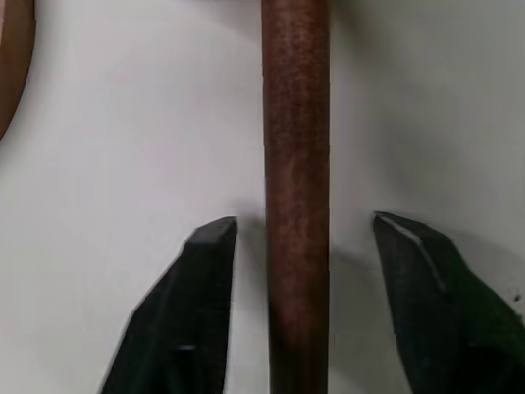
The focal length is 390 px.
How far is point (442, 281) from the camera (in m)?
0.067
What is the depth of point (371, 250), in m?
0.102
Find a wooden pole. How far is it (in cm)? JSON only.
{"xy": [295, 13], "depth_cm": 7.3}
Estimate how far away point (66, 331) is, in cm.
13.0
